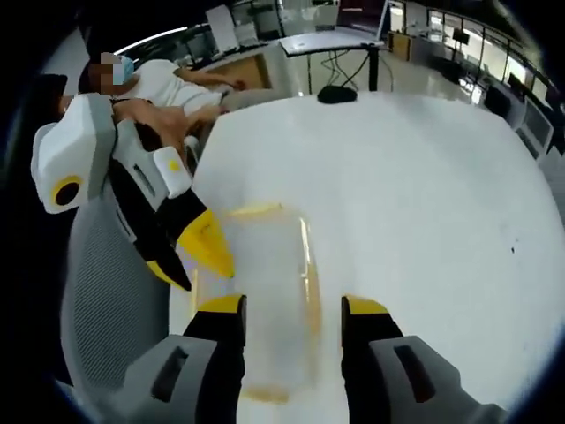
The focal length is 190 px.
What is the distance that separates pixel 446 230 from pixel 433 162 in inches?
5.29

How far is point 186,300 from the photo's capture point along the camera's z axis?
21.3 cm

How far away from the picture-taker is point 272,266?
220mm

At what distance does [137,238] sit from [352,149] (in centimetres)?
32.1

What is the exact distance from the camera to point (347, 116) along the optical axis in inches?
13.65

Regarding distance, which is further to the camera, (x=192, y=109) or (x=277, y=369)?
(x=192, y=109)

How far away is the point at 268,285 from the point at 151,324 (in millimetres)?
221

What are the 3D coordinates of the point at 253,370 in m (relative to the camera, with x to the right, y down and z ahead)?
(-0.042, 0.180, 0.157)

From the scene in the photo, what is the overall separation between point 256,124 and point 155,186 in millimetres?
354

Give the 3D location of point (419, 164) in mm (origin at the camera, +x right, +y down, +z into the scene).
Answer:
(221, -85, 254)

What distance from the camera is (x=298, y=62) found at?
1570 mm

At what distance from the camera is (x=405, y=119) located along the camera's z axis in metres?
0.32

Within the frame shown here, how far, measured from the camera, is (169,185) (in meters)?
0.09

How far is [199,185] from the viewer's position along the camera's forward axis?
318mm

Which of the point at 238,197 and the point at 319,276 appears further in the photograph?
the point at 238,197

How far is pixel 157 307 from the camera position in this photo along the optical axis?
0.22 m

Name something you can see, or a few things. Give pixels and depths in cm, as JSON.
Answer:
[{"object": "yellow latch", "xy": [311, 274], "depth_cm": 20.7}]
